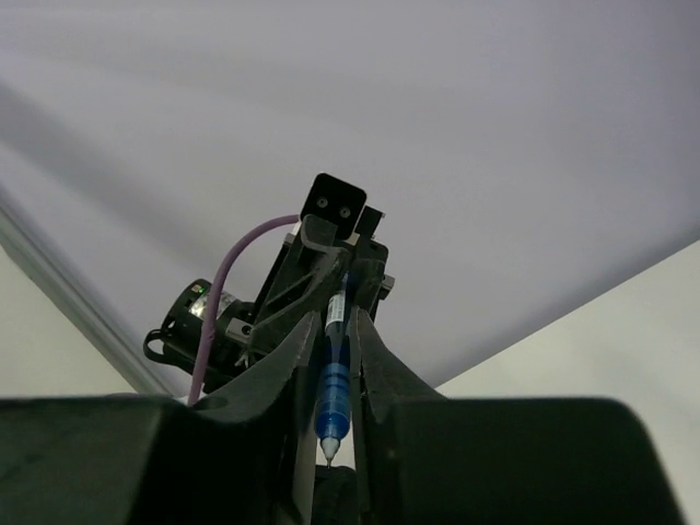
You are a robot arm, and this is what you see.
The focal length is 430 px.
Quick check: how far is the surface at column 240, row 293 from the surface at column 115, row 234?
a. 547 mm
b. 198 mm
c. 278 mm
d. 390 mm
b
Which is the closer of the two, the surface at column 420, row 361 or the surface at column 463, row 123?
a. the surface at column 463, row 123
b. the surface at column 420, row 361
a
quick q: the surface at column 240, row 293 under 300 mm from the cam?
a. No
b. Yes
a
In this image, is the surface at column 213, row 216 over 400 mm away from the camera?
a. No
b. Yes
b
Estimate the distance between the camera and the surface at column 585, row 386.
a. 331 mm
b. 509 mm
b
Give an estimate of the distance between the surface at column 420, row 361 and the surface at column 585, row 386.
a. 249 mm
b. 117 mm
a
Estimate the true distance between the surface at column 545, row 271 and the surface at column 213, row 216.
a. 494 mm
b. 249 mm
a
